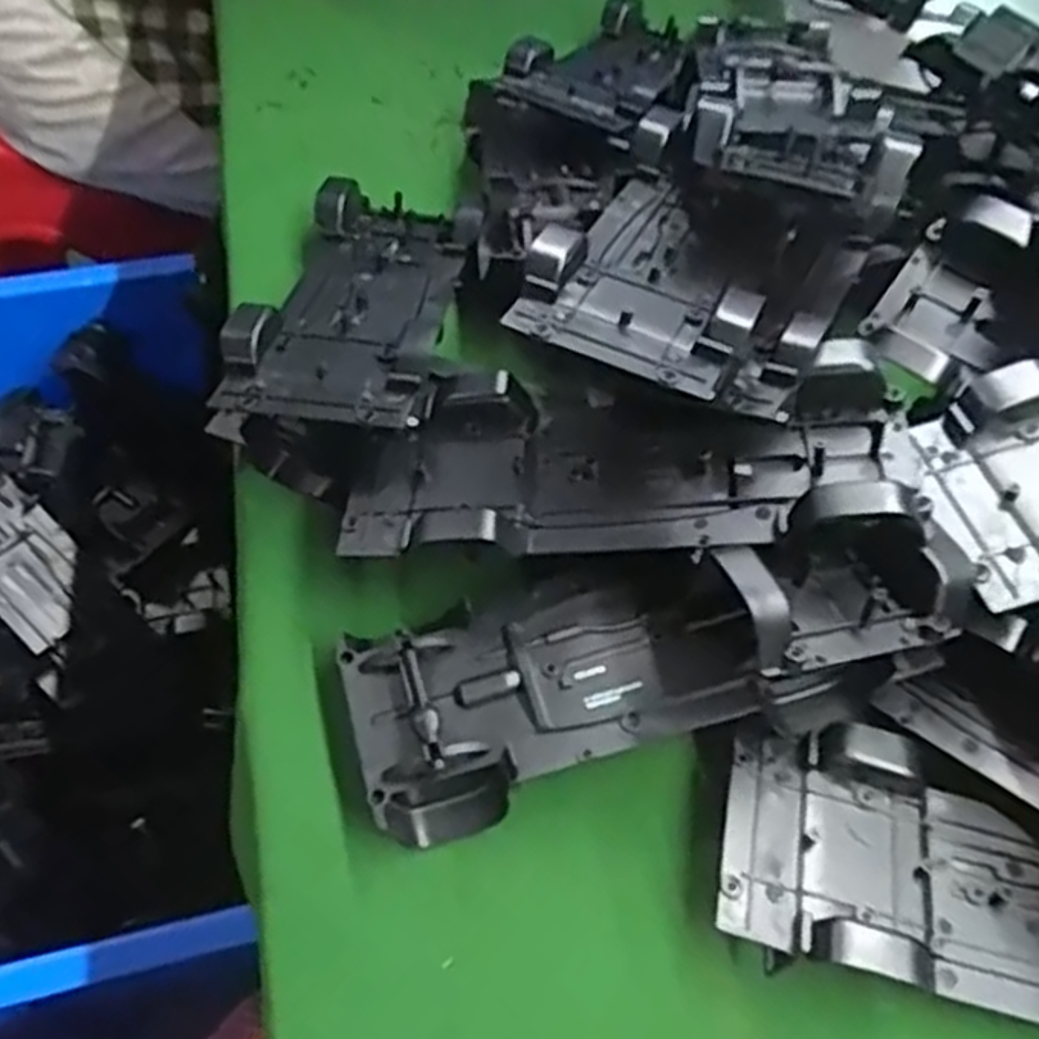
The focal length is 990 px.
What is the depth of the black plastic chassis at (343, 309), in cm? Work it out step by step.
Opposite edges: (212, 431), (475, 214)
True span ≈ 14.3 cm
Span in the image = √((475 - 212)² + (431 - 214)²) = 341 px
Distance = focal length × true span / span in the image = 990 × 14.3 / 341 = 41.5 cm
